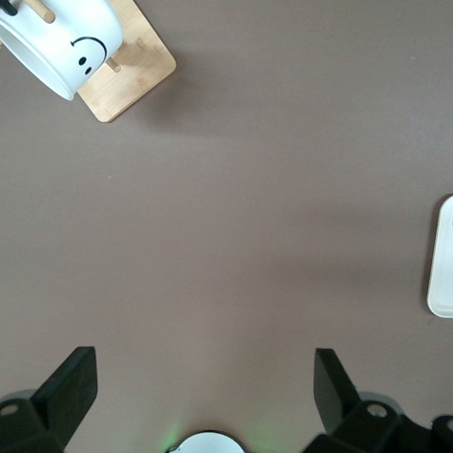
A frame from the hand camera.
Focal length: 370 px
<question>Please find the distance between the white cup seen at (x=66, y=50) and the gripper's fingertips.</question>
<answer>0.313 metres.</answer>
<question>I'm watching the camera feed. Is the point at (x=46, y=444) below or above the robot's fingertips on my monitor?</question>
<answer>Below.</answer>
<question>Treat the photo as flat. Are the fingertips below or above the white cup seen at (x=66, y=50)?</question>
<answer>Below.</answer>
